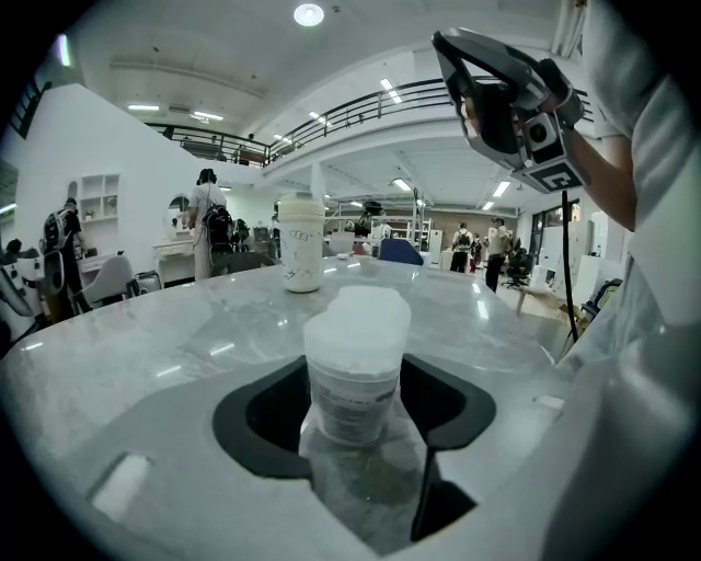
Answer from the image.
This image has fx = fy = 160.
Depth to the white cotton swab container at (354,377), please.
A) 3 centimeters
B) 6 centimeters
C) 20 centimeters
D) 10 centimeters
D
is the spot at pixel (444,224) more distant from the lens than the spot at pixel (443,153)
A) No
B) Yes
B
Would the spot at pixel (358,169) be more than 500 centimeters from the camera in this shot?
A) No
B) Yes
A
How far does the camera sit from the spot at pixel (325,277)?
A) 45 centimeters
B) 21 centimeters
A
What is the distance between the spot at pixel (358,169) and the spot at pixel (416,340), measured point to point?
A) 479 centimeters
B) 153 centimeters
C) 270 centimeters
A
Which is nearer in depth, the spot at pixel (416,340) or the spot at pixel (434,310)?
A) the spot at pixel (416,340)
B) the spot at pixel (434,310)
A
